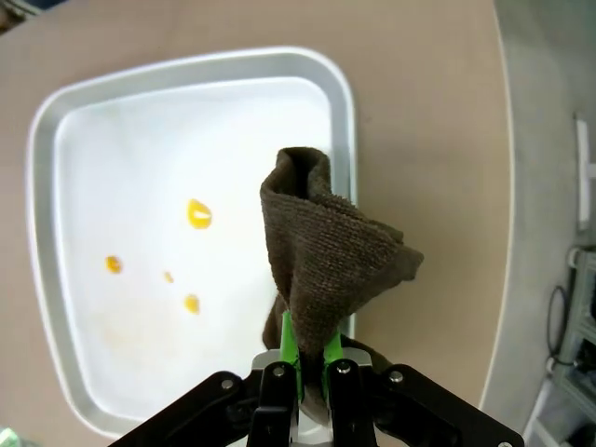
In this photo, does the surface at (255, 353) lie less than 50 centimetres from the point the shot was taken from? yes
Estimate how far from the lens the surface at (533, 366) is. 103.5 centimetres
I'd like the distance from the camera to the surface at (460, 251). 26.2 centimetres
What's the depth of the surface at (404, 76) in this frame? 24.7 centimetres
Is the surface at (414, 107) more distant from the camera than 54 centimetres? no
